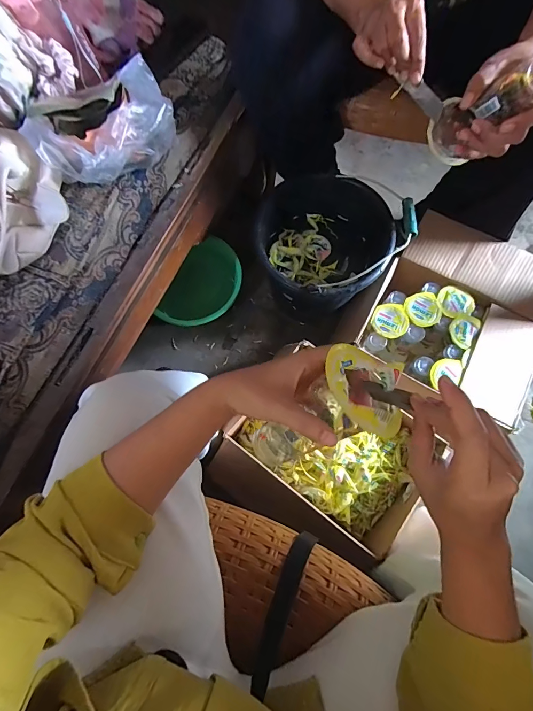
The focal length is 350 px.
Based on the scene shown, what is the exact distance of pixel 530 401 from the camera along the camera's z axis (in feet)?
2.609

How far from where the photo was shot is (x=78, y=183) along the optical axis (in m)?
0.554

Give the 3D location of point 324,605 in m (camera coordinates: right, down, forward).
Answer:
(0.067, 0.288, 0.404)

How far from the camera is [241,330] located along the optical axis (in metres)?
0.864

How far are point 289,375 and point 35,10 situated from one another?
2.070 ft

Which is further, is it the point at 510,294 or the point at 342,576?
the point at 510,294

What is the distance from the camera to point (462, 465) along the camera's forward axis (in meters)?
0.216

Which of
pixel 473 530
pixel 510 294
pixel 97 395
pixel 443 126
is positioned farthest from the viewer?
pixel 510 294

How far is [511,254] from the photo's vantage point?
725mm

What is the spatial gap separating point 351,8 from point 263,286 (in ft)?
1.654

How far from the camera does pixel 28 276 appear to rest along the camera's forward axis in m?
0.506

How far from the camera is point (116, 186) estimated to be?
548 mm

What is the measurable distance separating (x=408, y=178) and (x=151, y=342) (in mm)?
834

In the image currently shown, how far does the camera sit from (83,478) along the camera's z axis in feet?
0.929

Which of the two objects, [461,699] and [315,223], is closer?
[461,699]

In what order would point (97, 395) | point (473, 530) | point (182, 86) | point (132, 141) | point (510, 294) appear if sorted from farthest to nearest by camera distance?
point (510, 294)
point (182, 86)
point (132, 141)
point (97, 395)
point (473, 530)

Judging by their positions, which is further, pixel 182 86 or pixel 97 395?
pixel 182 86

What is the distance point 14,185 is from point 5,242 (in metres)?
0.080

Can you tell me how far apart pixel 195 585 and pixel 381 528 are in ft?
1.414

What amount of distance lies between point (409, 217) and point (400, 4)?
292 mm

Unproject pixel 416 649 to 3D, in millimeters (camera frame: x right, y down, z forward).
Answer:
(128, 251, 299)

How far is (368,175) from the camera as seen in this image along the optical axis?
3.352 ft

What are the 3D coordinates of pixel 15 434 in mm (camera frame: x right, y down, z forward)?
(-350, 110, 488)
